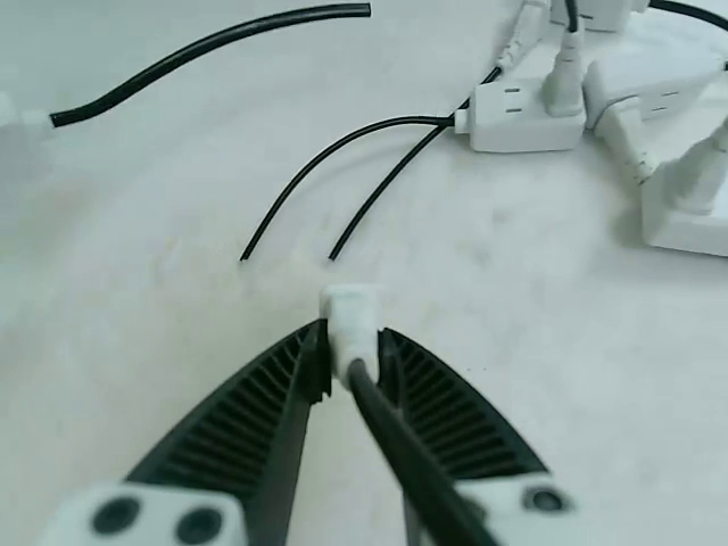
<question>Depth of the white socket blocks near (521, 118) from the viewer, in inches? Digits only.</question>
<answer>9.3</answer>
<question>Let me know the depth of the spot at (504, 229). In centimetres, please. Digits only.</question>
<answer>22.6</answer>
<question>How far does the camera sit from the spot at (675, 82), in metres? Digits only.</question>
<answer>0.219</answer>
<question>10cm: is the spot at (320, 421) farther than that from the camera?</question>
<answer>yes</answer>
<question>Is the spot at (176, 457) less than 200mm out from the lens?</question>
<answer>yes</answer>
